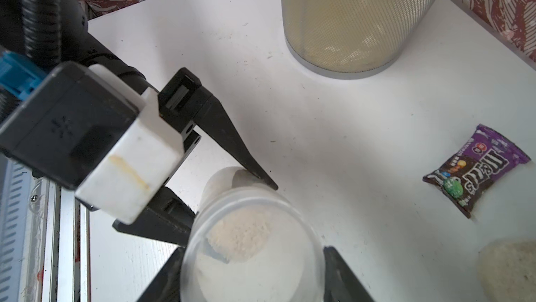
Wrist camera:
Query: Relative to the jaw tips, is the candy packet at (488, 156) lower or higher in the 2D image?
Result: Higher.
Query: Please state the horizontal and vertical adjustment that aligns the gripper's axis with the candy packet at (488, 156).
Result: 11.6 inches right, then 3.2 inches down.
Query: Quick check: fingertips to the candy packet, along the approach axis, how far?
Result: Approximately 7.5 inches.
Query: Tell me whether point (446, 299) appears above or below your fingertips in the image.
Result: Below.
